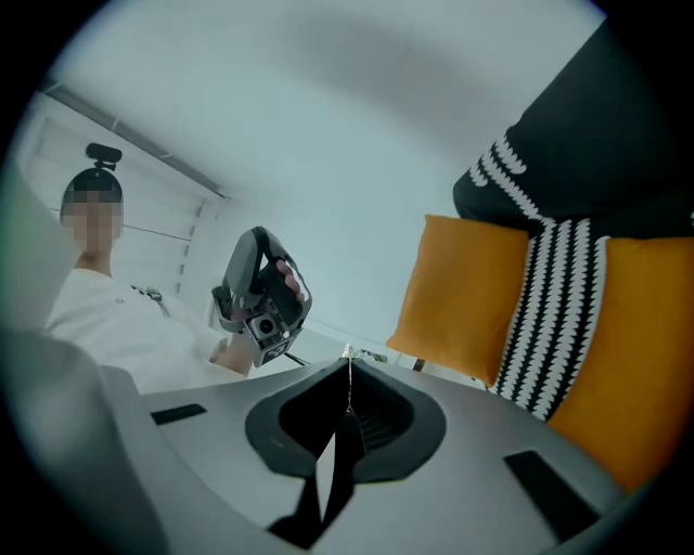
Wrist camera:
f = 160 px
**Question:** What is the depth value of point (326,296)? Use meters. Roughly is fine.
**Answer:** About 1.5 m.

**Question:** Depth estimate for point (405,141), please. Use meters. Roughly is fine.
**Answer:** I'd say 0.4 m.

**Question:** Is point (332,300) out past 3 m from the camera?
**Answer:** no

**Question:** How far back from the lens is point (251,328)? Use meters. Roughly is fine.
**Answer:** Somewhere near 0.2 m.

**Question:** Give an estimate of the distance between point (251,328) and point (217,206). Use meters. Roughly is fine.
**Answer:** Somewhere around 2.3 m.

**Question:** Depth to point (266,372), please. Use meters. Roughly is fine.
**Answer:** It's about 1.8 m away.

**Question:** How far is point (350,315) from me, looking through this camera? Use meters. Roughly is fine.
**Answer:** I'd say 1.5 m.

